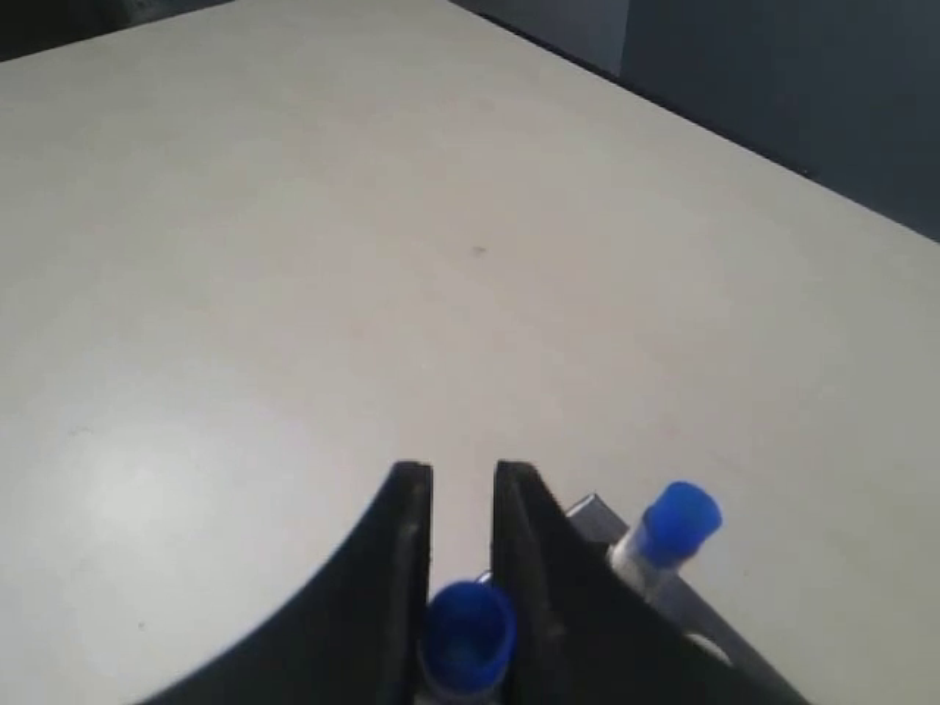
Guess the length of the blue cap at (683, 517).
1.8 centimetres.
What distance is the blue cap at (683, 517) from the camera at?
14.0 centimetres.
